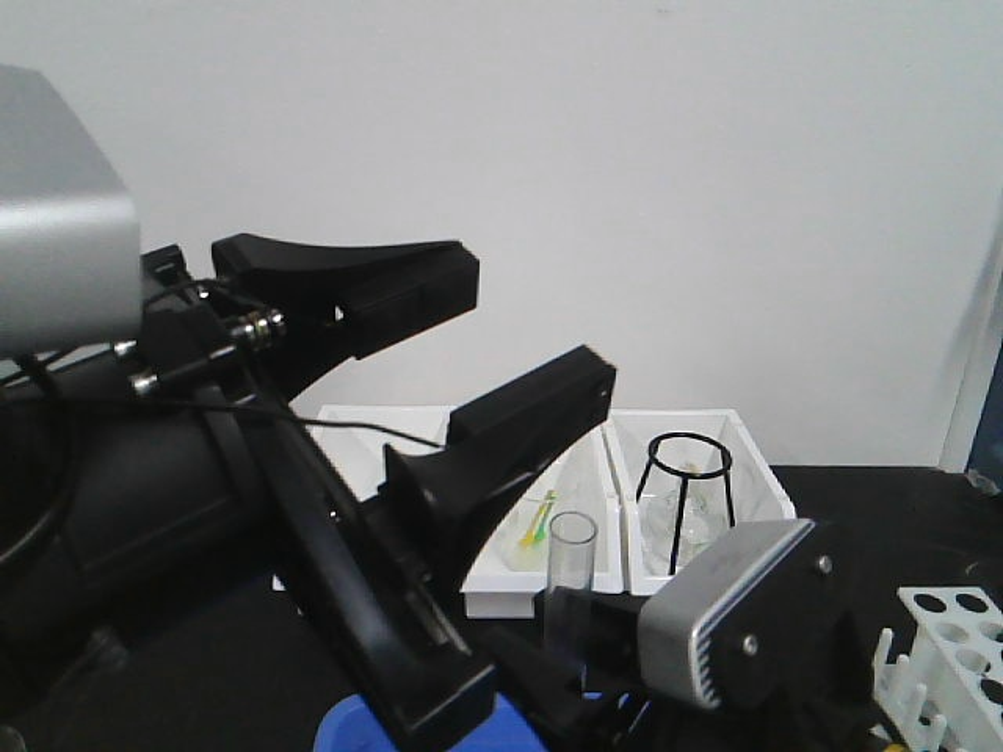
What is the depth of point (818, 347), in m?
0.917
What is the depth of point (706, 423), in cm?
86.7
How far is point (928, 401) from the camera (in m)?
0.937
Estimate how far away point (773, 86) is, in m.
0.795
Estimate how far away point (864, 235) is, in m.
0.858
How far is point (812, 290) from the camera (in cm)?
89.3
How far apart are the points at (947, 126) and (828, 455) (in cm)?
40.5
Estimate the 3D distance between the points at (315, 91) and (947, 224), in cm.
69.9
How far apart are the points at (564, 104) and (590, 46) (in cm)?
6.0
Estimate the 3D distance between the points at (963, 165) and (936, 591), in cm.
46.6
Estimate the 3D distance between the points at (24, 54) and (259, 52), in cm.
23.3
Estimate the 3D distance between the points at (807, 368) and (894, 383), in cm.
10.8
